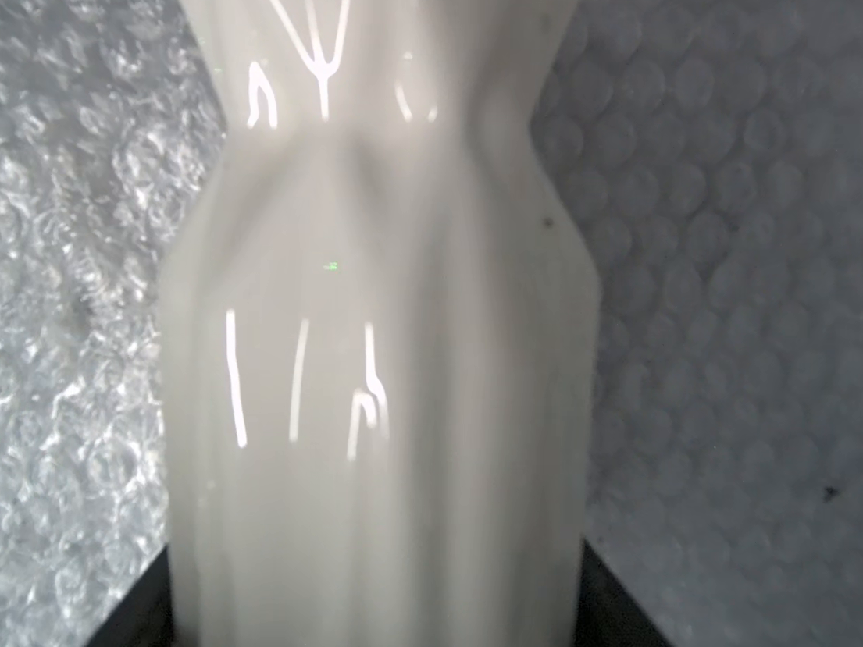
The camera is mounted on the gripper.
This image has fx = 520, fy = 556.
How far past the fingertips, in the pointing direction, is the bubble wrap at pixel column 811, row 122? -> Roughly 4.9 centimetres.
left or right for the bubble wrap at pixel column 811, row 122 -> Going by the photo, right.
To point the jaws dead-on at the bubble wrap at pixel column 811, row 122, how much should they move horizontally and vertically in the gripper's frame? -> Move 9.5 centimetres to the right and 6.2 centimetres up.
